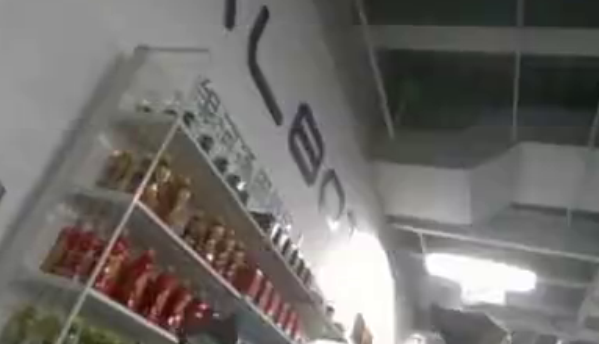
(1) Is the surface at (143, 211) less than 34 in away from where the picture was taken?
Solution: no
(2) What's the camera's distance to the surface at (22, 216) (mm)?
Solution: about 1556 mm
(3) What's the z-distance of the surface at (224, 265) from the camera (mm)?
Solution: about 2105 mm
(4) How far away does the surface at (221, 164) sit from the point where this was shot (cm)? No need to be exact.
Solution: about 191 cm
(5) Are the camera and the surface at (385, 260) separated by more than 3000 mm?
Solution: yes
